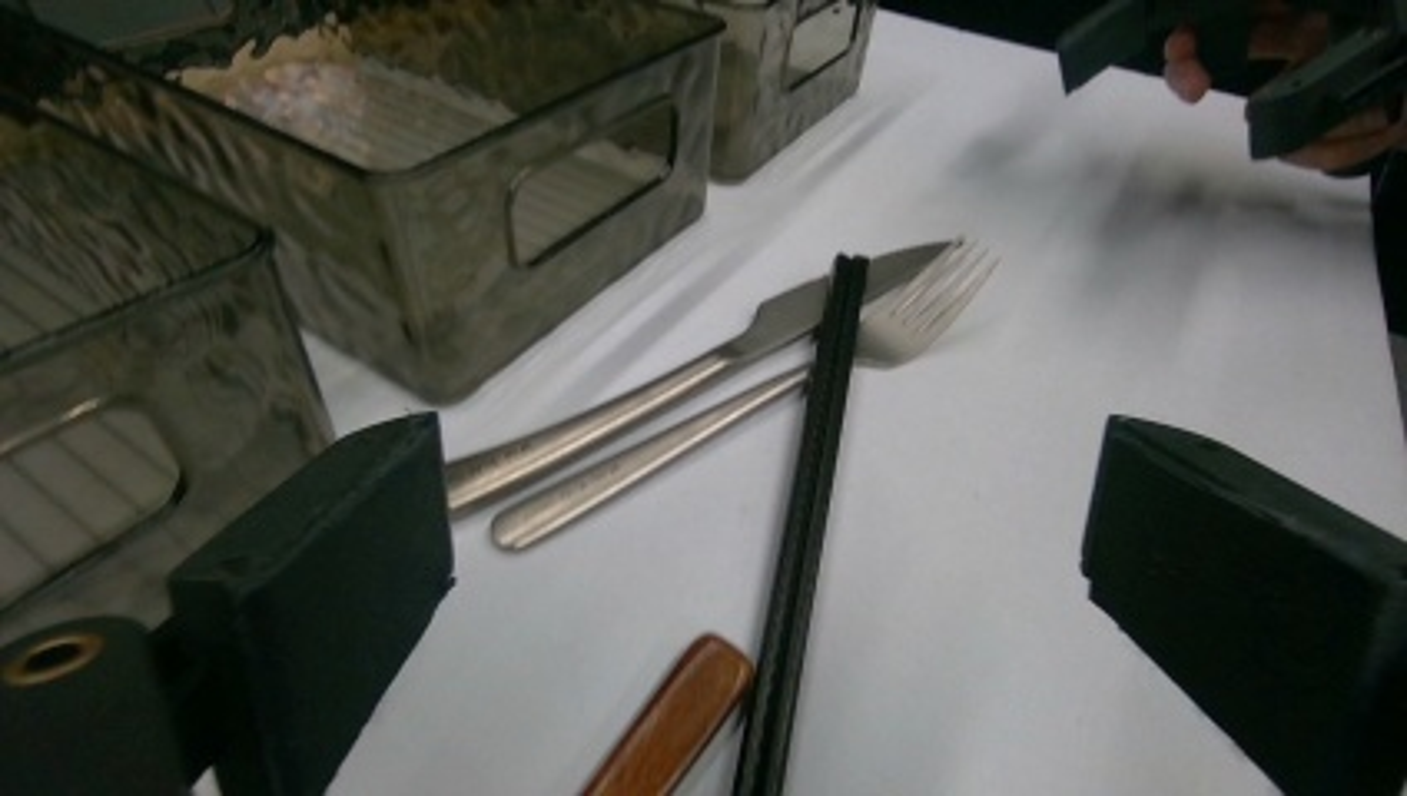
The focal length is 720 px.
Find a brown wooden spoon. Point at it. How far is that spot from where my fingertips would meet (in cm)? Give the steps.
Where the fingertips would meet: at (765, 445), depth ≈ 11.4 cm
Brown wooden spoon: at (671, 737), depth ≈ 15.1 cm
Ahead = object depth − fingertip depth = 15.1 − 11.4 = 3.7 cm
Right of the fingertips ≈ -1.6 cm
Down from the fingertips ≈ 6.4 cm
Straight-line distance = √(ahead² + right² + down²) = √(3.7² + (-1.6)² + 6.4²) = 7.6 cm
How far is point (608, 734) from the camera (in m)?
0.156
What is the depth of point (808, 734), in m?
0.159
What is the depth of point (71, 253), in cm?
22.4
